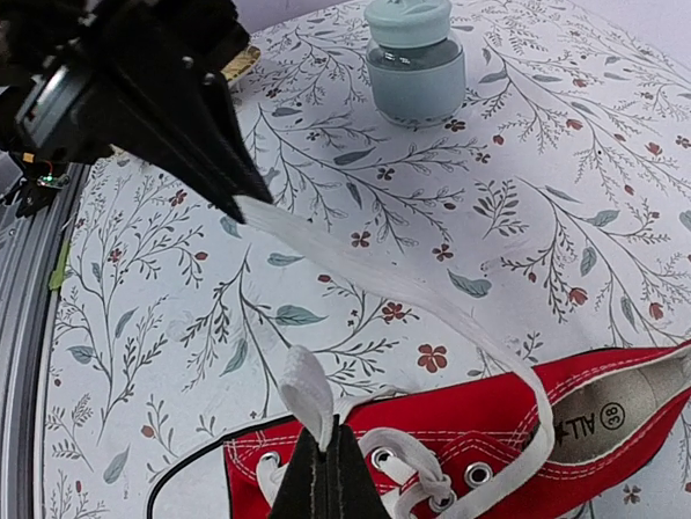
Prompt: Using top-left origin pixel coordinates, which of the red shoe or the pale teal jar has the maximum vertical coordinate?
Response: the red shoe

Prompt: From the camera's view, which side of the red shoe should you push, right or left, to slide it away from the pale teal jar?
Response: left

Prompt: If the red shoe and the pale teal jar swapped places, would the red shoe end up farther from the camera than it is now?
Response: yes

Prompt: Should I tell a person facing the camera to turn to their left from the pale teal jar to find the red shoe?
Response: yes

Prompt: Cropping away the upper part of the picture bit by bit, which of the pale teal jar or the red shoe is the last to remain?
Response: the red shoe

